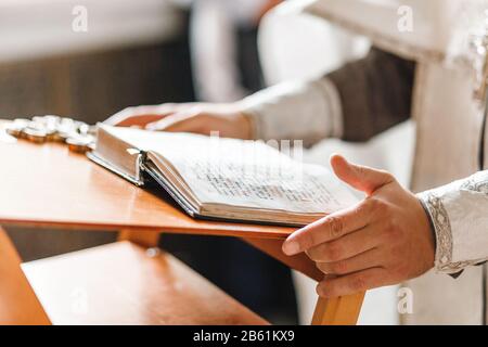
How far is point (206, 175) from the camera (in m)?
1.441
